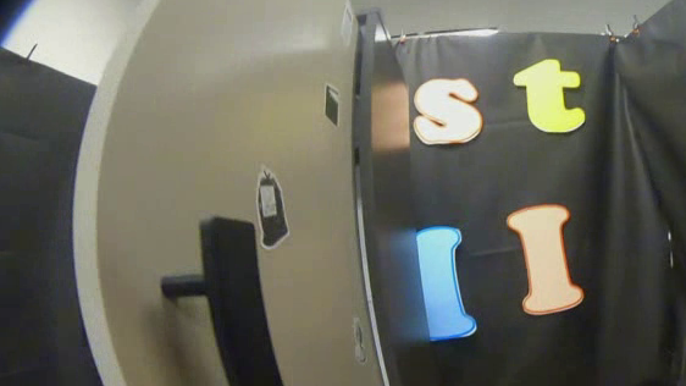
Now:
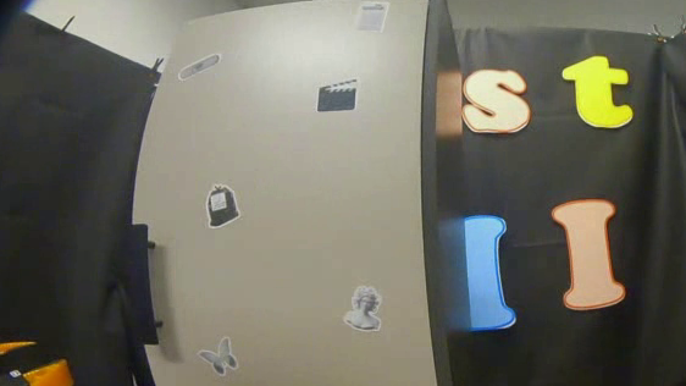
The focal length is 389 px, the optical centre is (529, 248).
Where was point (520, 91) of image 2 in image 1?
[471, 99]
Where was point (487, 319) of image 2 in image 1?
[446, 328]
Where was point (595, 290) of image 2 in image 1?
[553, 294]
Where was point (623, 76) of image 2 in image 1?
[575, 79]
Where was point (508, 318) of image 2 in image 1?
[468, 326]
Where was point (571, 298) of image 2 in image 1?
[530, 303]
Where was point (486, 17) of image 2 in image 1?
[438, 25]
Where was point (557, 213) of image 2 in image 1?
[511, 220]
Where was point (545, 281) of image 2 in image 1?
[503, 288]
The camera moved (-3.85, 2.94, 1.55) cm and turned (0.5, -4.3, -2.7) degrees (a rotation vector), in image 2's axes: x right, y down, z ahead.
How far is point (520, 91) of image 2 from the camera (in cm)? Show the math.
Match in image 1: (471, 99)
Lens distortion: too large to triangulate
Depth by eye ≈ 100.4 cm
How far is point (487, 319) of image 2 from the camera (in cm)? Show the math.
Match in image 1: (446, 328)
Lens distortion: too large to triangulate
Depth by eye ≈ 90.3 cm
